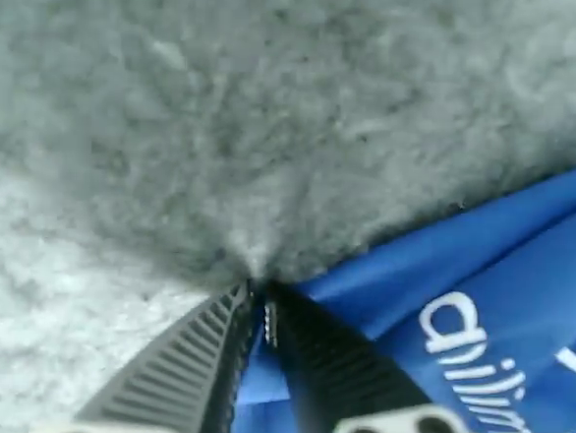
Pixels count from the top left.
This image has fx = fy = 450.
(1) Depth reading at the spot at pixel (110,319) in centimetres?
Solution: 13.4 cm
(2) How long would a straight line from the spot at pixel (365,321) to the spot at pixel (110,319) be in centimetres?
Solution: 7.5 cm
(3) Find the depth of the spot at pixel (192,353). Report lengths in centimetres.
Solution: 9.5 cm
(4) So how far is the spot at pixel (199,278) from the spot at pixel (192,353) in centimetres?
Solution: 3.8 cm
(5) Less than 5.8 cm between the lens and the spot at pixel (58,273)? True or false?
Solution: False
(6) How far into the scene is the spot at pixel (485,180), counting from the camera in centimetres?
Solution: 12.4 cm
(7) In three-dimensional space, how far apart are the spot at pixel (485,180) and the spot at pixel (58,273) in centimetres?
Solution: 11.8 cm
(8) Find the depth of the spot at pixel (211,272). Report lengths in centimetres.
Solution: 13.0 cm
